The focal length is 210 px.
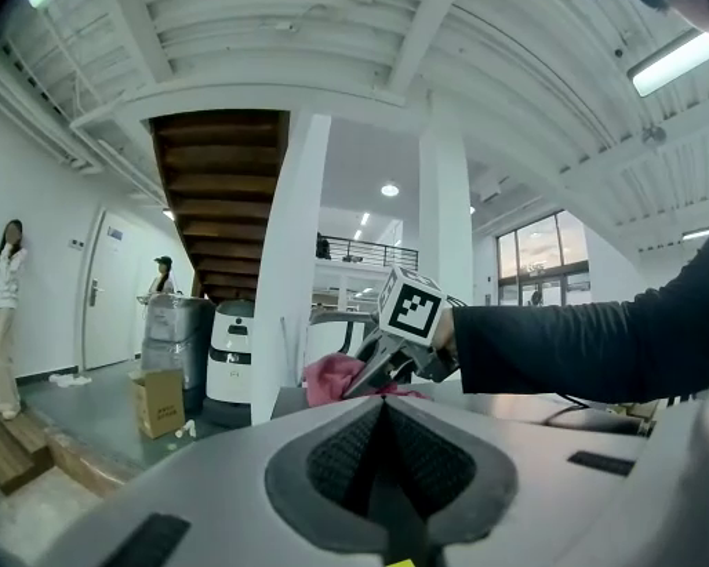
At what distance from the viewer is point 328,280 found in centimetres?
700.3

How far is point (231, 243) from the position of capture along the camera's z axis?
2.36m

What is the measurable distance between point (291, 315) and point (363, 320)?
1.910ft

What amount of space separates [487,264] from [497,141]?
6330mm

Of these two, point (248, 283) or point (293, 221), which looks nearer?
point (293, 221)

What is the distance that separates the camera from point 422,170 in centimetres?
127.2

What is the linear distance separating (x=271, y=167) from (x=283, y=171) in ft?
2.46

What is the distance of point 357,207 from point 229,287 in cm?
488.3

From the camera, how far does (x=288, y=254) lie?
1.32 metres

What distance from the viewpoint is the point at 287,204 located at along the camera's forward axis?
1142 millimetres

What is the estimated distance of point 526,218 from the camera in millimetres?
5128

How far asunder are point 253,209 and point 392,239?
5.81 metres

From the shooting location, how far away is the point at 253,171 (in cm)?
177.9

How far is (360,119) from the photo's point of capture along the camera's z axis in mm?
1272

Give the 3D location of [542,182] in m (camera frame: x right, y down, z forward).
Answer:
(1.753, -1.000, 1.424)

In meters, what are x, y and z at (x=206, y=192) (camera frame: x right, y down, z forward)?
(-1.519, -0.927, 1.847)

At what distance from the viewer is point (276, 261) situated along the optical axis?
1101 millimetres

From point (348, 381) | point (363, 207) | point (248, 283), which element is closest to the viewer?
point (348, 381)

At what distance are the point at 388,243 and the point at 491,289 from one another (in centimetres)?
397.5

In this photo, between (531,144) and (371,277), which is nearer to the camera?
(531,144)

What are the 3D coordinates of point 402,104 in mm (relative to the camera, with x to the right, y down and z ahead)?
(278, -1181, 1112)

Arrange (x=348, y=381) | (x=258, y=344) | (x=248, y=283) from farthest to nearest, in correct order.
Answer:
1. (x=248, y=283)
2. (x=258, y=344)
3. (x=348, y=381)

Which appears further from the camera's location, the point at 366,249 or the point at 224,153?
the point at 366,249
